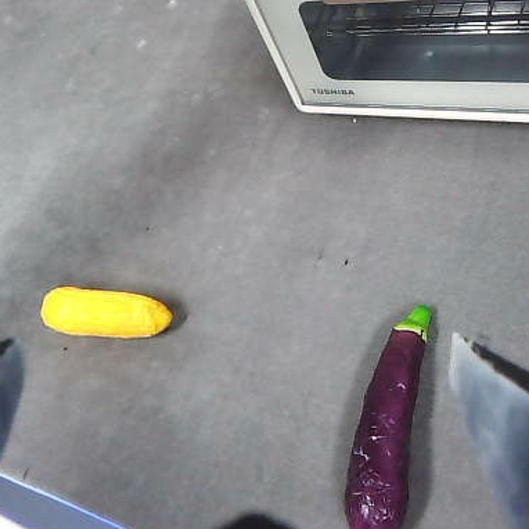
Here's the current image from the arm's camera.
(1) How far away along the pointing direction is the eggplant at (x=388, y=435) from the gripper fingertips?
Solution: Close to 0.222 m.
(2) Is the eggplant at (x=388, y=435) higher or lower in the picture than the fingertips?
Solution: The eggplant at (x=388, y=435) is lower in the picture.
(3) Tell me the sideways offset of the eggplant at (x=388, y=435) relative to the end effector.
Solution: Best guess: 0.095 m right.
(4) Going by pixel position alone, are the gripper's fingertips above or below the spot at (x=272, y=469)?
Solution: The gripper's fingertips appear above the spot at (x=272, y=469) in the shot.
